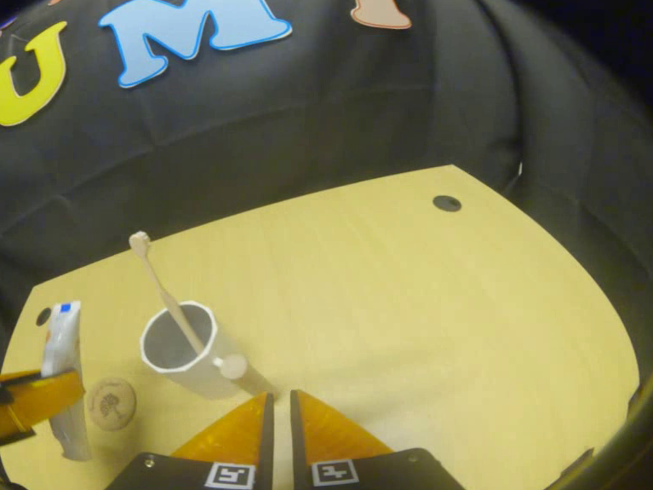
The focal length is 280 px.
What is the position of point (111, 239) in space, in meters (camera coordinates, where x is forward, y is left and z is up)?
(0.505, 0.482, 0.035)

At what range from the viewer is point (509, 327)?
25.3 cm

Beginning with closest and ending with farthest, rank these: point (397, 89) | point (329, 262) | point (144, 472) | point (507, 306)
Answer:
point (144, 472), point (507, 306), point (329, 262), point (397, 89)

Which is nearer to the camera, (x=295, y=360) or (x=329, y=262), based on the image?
(x=295, y=360)

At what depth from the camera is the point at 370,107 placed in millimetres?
496

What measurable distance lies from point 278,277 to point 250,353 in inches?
4.81

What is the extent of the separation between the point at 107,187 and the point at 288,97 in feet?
1.34

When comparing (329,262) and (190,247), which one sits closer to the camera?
(329,262)

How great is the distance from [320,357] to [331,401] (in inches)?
2.08

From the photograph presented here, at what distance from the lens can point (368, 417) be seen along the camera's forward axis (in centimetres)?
19.4

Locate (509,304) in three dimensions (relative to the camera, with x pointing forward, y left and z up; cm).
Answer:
(27.8, -22.4, -6.6)

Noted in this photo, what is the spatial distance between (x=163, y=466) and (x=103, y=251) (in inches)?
26.35

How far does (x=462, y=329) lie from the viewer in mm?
260

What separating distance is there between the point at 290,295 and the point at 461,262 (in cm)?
22.8

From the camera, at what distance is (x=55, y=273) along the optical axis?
19.58 inches

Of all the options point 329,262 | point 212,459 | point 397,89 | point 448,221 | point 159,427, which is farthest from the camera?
point 397,89

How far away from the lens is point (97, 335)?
0.27 metres

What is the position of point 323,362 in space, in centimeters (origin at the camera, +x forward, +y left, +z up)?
(24.4, 0.0, -12.4)

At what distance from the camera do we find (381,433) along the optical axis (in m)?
0.18

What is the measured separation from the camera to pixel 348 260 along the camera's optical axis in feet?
1.20

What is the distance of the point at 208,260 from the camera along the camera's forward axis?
1.296 feet

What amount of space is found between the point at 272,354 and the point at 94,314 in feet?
0.98
